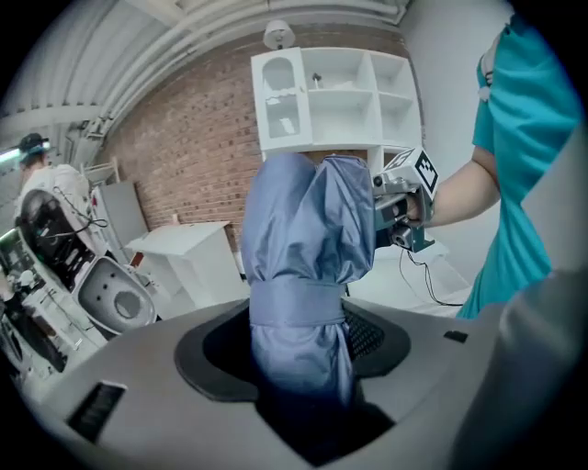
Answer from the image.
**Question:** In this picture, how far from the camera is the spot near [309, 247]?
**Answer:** I'd say 3.6 inches.

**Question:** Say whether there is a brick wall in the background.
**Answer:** Yes, there is a brick wall in the background.

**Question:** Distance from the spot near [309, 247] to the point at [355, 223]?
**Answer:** 1.6 inches or so.

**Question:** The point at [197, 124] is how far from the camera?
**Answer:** Maybe 36.4 inches.

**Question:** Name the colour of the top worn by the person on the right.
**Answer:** The person's top is turquoise.

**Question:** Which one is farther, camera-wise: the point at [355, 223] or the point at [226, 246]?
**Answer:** Looks like the point at [226, 246].

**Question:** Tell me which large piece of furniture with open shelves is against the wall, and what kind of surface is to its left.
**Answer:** A white shelving cabinet, with a brick wall to its left.

